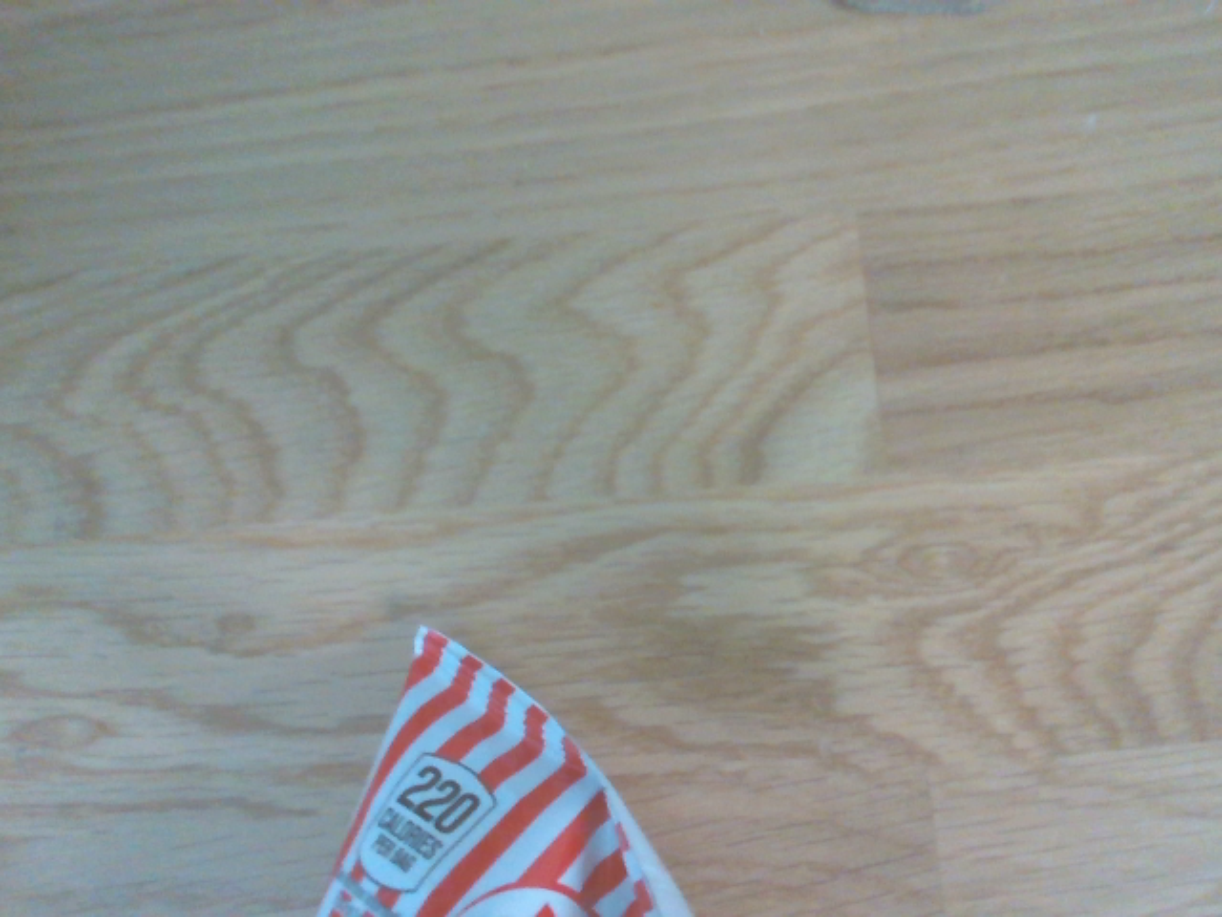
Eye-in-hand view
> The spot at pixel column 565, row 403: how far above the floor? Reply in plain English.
Its height is 0 mm.
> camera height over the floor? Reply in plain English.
It's 202 mm up.
